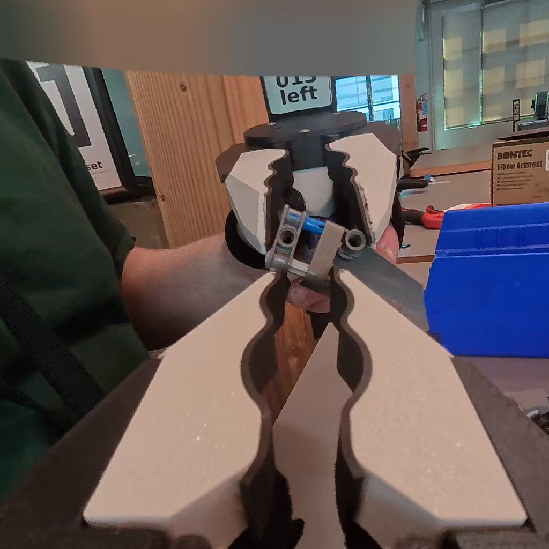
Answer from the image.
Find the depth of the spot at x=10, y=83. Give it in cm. The depth is 28.2 centimeters.
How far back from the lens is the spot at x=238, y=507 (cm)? It's about 6.7 centimeters away.
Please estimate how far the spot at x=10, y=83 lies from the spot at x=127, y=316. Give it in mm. It comes to 155 millimeters.
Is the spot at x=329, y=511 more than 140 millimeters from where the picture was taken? yes
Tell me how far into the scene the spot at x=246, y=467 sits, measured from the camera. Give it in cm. Its depth is about 6.8 centimeters.
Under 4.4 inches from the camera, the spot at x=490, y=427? yes
